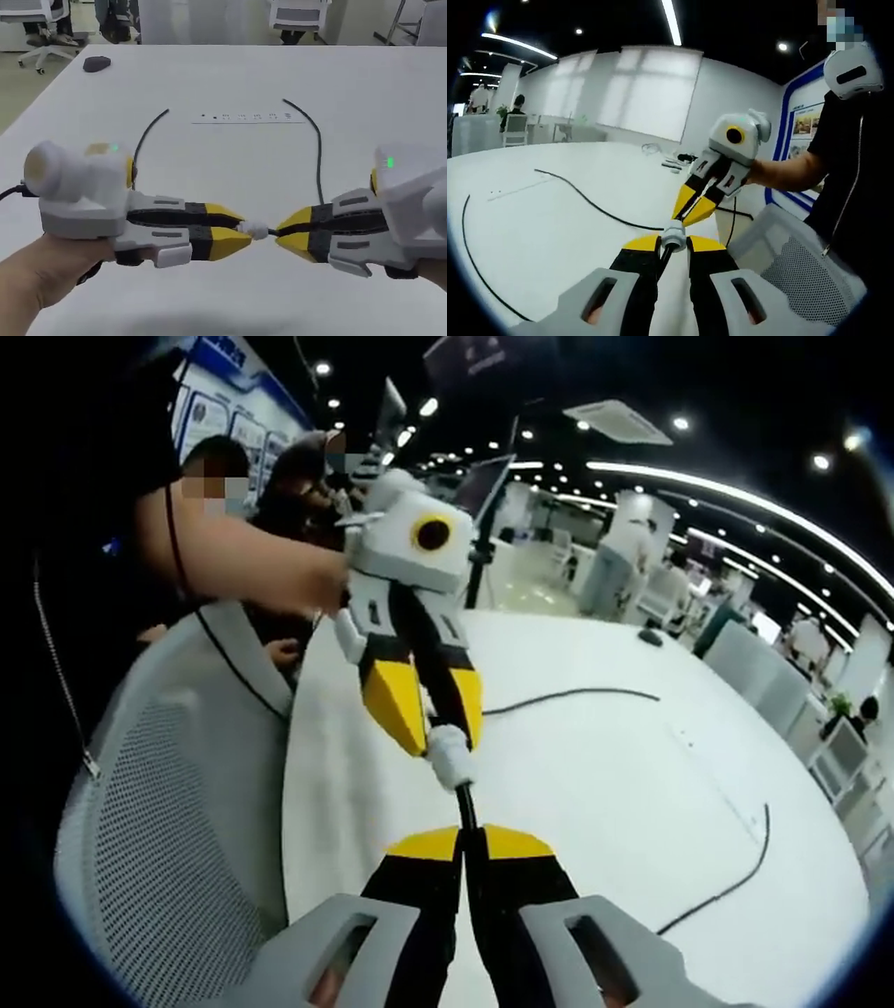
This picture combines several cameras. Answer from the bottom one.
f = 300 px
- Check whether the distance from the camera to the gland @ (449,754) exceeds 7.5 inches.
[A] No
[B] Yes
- A
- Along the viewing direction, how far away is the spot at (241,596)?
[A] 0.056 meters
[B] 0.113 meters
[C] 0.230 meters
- C
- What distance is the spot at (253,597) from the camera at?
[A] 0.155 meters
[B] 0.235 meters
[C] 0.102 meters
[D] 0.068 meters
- B
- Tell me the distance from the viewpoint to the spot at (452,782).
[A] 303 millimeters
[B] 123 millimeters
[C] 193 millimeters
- B
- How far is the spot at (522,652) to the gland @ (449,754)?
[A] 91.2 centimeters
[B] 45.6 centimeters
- B
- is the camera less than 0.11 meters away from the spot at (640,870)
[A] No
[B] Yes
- A
